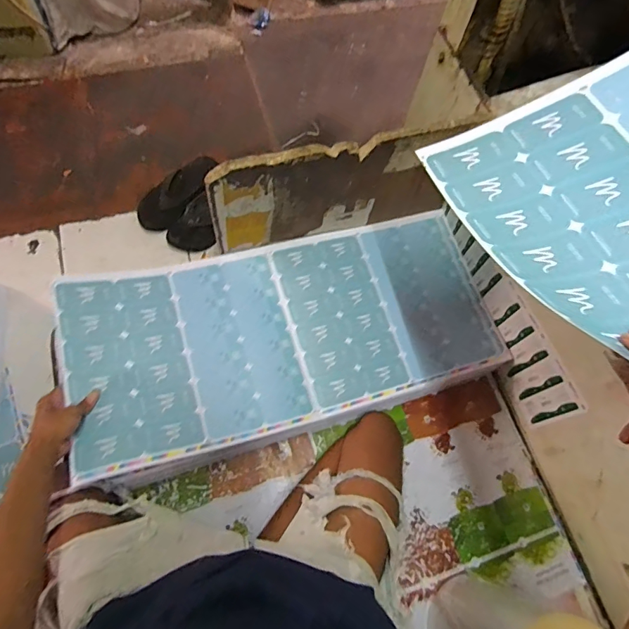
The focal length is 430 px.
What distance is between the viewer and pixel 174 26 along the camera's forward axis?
1.416 m

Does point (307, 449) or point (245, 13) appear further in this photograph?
point (245, 13)

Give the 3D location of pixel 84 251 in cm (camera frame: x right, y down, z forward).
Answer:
(-58.9, -16.1, 108.9)

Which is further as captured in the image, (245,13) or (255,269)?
(245,13)

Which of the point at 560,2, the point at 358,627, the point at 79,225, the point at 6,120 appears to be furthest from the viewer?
the point at 6,120

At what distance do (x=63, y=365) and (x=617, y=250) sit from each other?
0.769m

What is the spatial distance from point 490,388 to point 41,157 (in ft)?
4.508

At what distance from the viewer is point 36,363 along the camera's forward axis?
1.033 meters

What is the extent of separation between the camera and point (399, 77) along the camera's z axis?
137.1 centimetres

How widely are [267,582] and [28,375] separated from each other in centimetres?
84.6

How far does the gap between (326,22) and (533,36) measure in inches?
37.50

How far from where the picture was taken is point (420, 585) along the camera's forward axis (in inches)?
31.00

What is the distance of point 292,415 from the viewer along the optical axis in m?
0.757

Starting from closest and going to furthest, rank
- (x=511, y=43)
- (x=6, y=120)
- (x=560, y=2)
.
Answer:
(x=560, y=2) < (x=511, y=43) < (x=6, y=120)

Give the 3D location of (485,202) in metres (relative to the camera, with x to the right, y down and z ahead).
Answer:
(0.187, -0.121, 0.464)

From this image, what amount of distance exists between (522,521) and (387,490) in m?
0.385

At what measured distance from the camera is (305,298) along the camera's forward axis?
857 millimetres

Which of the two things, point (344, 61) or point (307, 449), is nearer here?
point (307, 449)

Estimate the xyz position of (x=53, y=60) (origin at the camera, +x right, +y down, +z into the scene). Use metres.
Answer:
(-0.808, -0.786, 1.318)

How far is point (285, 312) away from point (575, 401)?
0.546 m

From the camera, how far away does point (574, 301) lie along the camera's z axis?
371 mm

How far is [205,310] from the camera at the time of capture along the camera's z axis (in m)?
0.810

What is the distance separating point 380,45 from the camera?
4.773 ft
